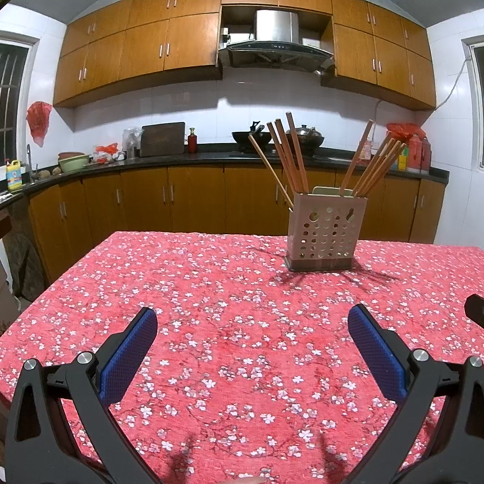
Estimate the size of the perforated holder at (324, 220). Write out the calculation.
Actual size ~ 15.7 cm
Edge pixels: (321, 270), (330, 187)
Apparent size = sqrt((330 - 321)**2 + (270 - 187)**2) = 83 px
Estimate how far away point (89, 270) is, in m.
0.367
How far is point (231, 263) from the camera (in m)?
0.430
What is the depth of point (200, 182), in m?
1.451
